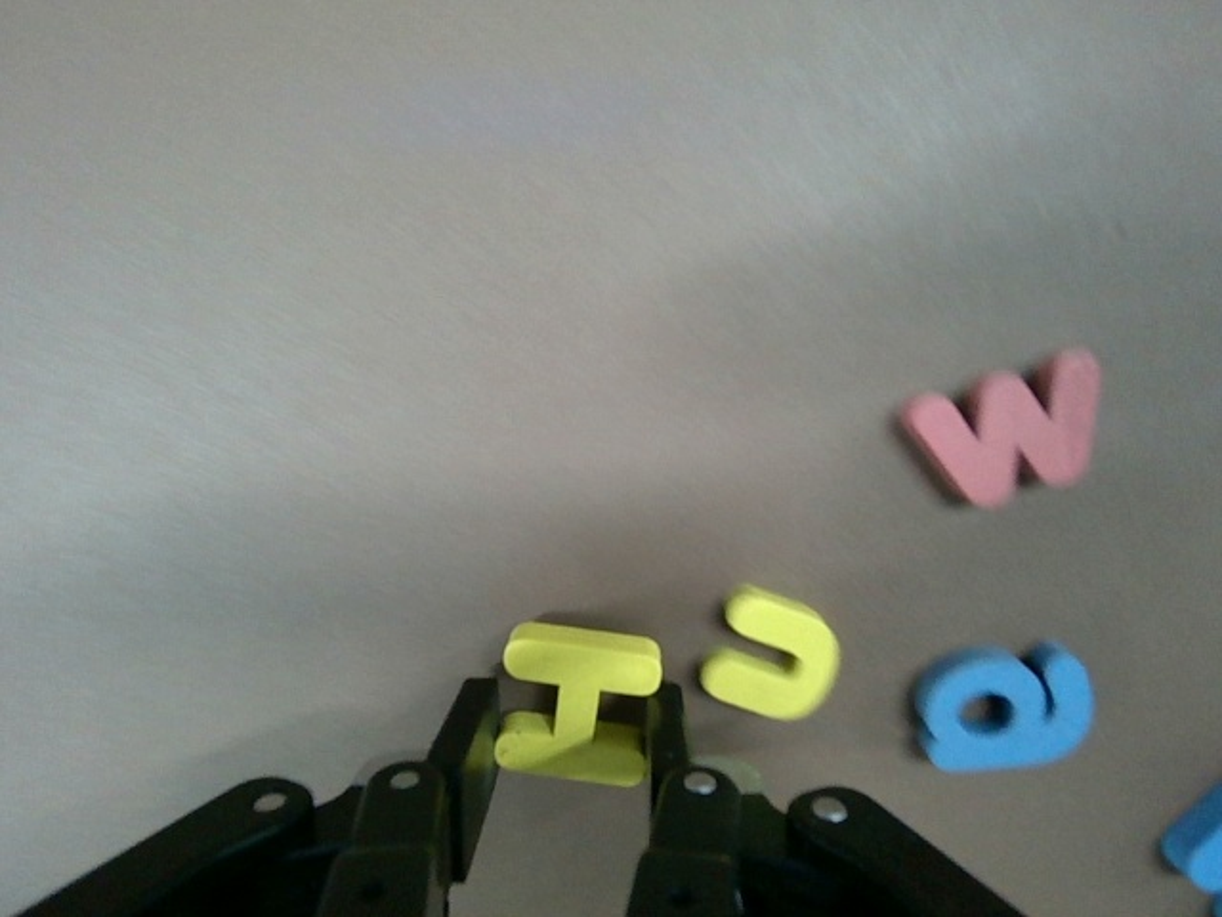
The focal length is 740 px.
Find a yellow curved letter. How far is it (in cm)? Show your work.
Location: (814, 661)
Opposite edges: (754, 712), (794, 600)
Span in the image = √((794 - 754)² + (712 - 600)²) = 119 px
True span ≈ 2.5 cm
Distance = focal length × true span / span in the image = 740 × 2.5 / 119 = 15.5 cm
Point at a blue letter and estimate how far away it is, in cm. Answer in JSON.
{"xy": [1001, 709], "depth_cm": 15.5}
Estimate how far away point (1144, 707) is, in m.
0.157
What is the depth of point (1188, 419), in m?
0.147
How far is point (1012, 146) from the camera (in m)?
0.140
